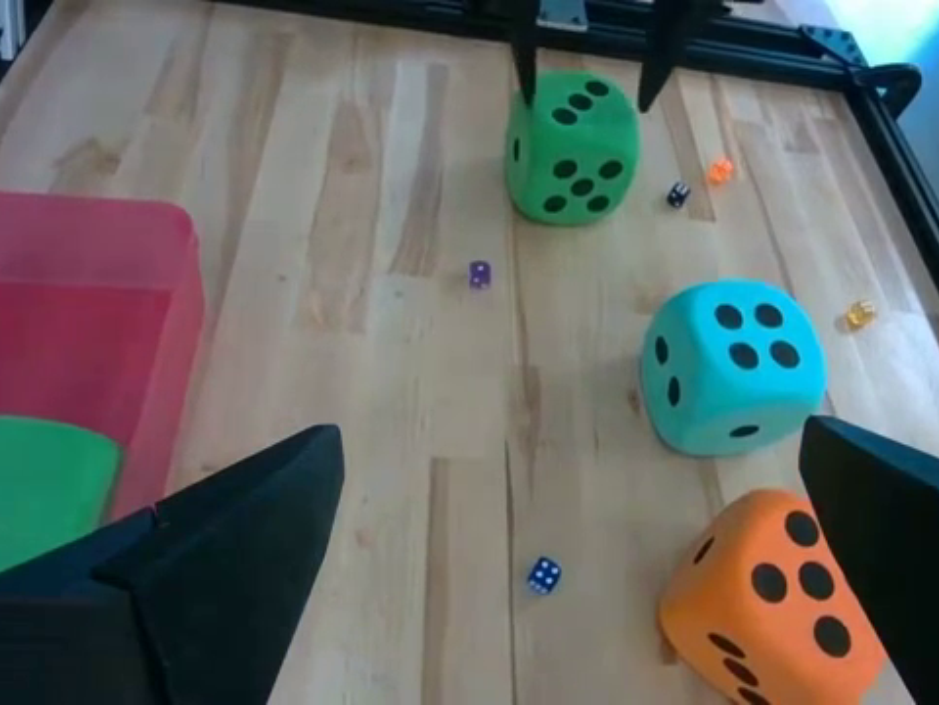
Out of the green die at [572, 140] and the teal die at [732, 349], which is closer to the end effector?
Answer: the teal die
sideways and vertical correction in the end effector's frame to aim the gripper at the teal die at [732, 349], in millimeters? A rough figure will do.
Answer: right: 99 mm, down: 65 mm
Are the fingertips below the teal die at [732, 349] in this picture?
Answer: yes
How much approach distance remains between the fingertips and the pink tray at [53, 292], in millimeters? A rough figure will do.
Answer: ~263 mm
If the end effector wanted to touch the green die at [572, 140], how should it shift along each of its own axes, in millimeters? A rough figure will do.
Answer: right: 18 mm, up: 37 mm, forward: 340 mm
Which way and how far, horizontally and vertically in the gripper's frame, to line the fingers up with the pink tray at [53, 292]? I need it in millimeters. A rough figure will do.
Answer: left: 289 mm, down: 43 mm
